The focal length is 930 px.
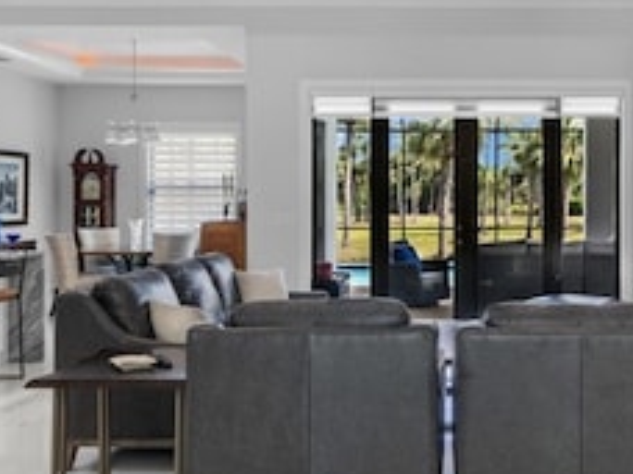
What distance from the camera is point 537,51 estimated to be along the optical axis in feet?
24.6

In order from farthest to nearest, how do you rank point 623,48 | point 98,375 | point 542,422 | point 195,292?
1. point 623,48
2. point 195,292
3. point 98,375
4. point 542,422

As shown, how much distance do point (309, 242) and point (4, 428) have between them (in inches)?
113

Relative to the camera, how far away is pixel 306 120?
770 cm

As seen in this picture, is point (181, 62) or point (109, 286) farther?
point (181, 62)

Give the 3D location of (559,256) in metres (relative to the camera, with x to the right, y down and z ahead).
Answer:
(2.12, 0.17, 7.89)

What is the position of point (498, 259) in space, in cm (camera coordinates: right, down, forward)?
(160, 19, 802)

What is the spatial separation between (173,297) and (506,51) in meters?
3.68

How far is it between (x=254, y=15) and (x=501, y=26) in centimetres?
202

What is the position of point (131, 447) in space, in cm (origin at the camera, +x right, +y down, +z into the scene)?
(-86, 101, 470)

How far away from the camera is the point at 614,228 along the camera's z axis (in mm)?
7701

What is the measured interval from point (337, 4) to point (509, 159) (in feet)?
6.40

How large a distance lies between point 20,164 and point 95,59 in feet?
4.97

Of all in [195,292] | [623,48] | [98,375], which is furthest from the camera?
[623,48]

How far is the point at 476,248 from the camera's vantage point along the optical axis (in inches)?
317

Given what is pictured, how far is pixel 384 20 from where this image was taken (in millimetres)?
7591

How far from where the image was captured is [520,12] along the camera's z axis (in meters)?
7.44

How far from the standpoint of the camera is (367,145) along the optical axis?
8.05 meters

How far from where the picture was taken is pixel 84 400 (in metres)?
4.76

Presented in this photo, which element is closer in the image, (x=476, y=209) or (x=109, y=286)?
(x=109, y=286)

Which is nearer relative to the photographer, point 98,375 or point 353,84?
point 98,375

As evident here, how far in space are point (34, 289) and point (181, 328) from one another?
3433mm

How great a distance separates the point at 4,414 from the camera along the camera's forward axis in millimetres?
6013
